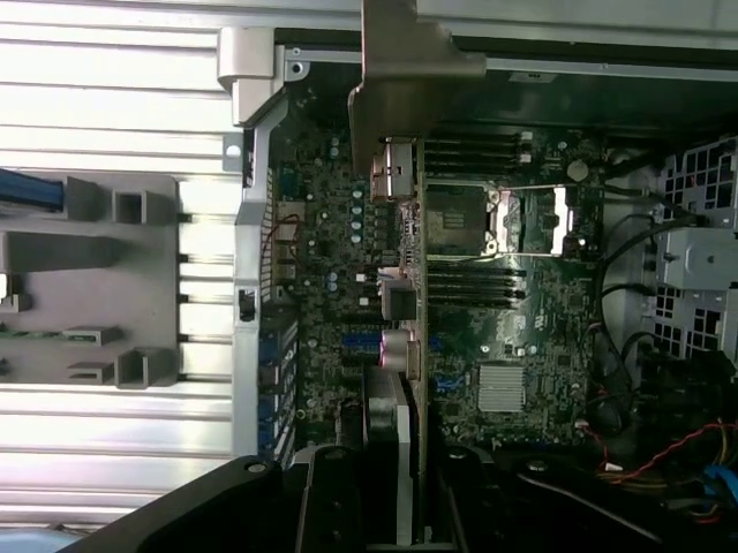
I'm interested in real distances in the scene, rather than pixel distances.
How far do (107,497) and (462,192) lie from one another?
469mm

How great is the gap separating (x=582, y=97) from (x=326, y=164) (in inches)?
8.56

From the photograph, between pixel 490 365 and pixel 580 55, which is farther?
pixel 490 365

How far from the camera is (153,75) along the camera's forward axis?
433 mm

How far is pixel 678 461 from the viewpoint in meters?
0.363

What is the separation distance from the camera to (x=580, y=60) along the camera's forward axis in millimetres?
272

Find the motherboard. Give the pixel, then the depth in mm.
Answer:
[506,312], 434 mm

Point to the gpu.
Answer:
(413, 287)

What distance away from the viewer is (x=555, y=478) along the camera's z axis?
0.315ft

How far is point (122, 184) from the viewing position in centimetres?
43.5

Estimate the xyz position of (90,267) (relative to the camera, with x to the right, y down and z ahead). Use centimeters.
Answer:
(-24.9, -1.3, 40.4)

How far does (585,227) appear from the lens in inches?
16.84

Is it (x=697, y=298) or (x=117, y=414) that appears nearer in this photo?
(x=697, y=298)

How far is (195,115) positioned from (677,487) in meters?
0.527

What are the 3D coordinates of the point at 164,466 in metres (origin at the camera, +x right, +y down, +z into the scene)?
(-0.207, 0.188, 0.458)

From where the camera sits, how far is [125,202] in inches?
15.86

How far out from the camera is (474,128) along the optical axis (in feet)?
1.371

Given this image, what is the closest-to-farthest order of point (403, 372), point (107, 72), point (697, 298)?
1. point (403, 372)
2. point (697, 298)
3. point (107, 72)

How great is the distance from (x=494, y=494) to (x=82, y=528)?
53.6 centimetres
